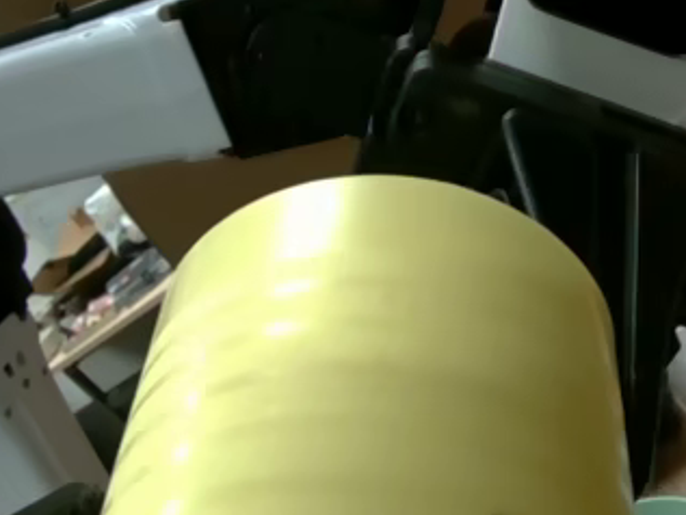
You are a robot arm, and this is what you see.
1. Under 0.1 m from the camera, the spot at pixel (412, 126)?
No.
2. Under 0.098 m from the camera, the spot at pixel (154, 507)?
Yes.
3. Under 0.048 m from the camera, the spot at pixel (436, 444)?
No.
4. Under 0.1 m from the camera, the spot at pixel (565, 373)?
Yes.
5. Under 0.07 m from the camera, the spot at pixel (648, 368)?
No.
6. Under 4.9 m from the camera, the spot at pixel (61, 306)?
Yes.
